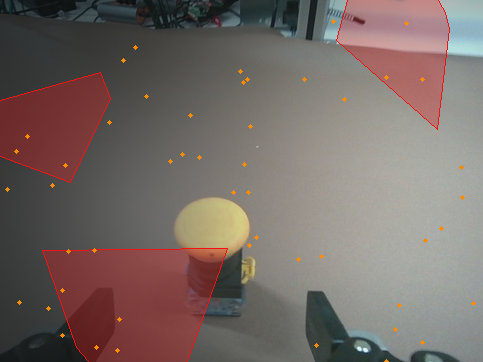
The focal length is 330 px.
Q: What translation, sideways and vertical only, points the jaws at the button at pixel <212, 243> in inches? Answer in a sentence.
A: The offset is 0.0 inches to the right and 1.4 inches up.
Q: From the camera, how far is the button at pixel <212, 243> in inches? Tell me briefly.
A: Estimated at 6.3 inches.
